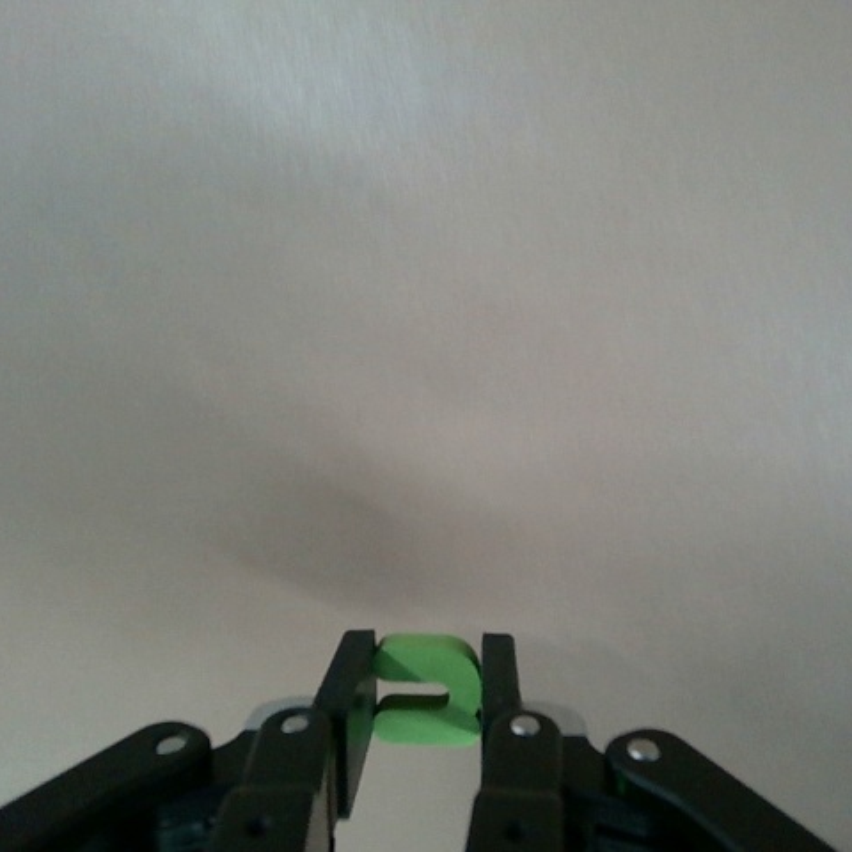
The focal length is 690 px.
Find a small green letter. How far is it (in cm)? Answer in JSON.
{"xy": [412, 657], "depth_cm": 14.2}
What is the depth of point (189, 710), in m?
0.219
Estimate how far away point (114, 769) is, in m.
0.103
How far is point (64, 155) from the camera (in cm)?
19.2
